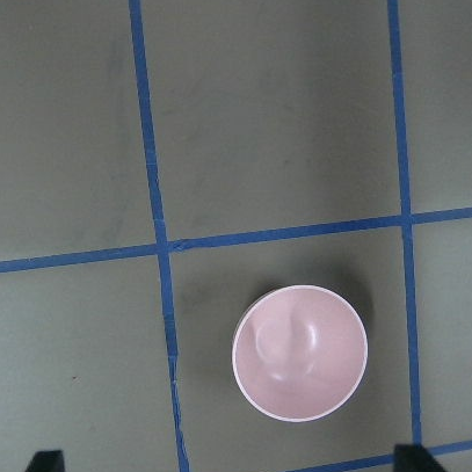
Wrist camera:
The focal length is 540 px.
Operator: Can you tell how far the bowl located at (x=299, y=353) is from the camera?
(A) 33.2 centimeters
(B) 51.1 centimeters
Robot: (B) 51.1 centimeters
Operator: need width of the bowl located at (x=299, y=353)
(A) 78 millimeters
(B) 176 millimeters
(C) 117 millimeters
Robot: (C) 117 millimeters
